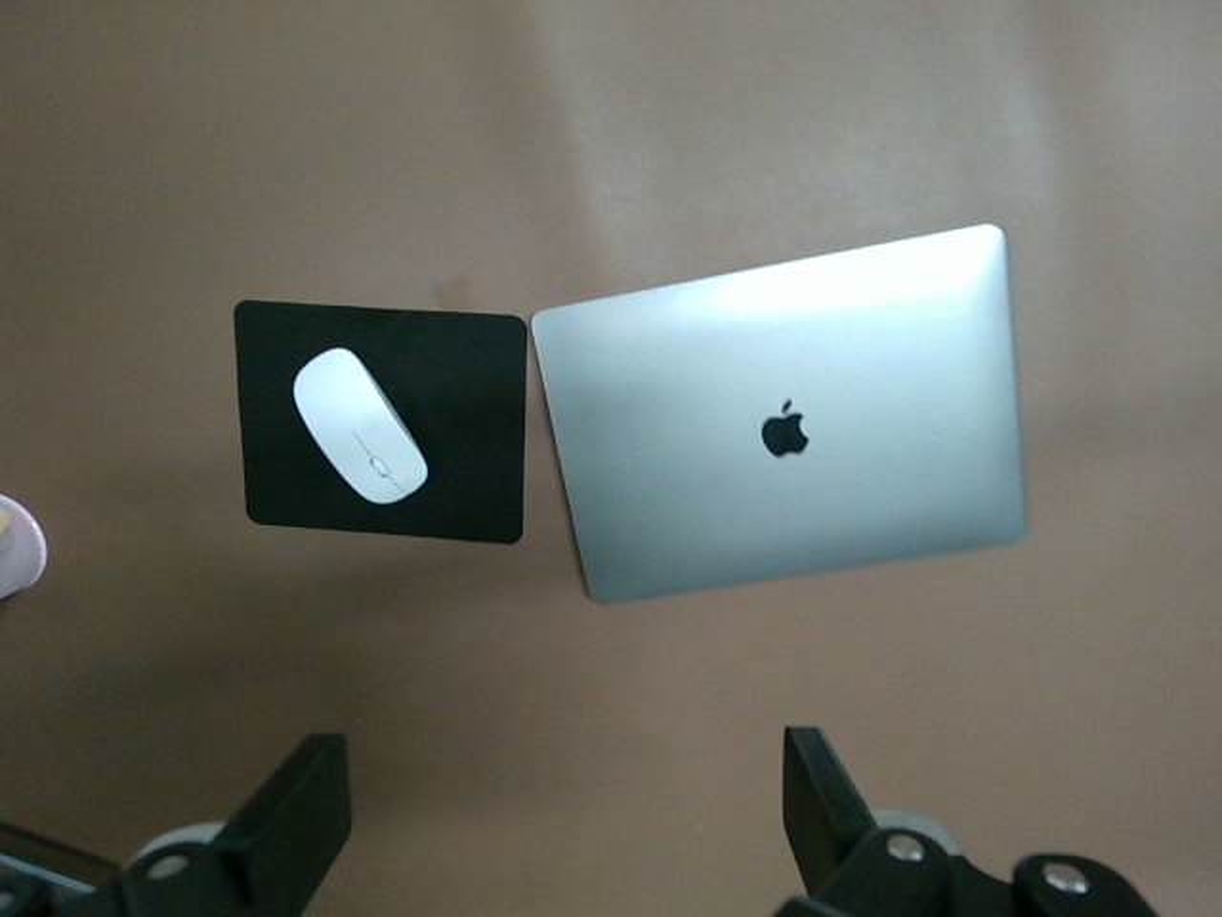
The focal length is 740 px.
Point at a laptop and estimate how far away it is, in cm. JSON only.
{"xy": [795, 419], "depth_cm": 49.0}
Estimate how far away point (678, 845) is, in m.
0.58
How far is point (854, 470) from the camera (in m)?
0.49
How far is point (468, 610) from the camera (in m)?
0.55
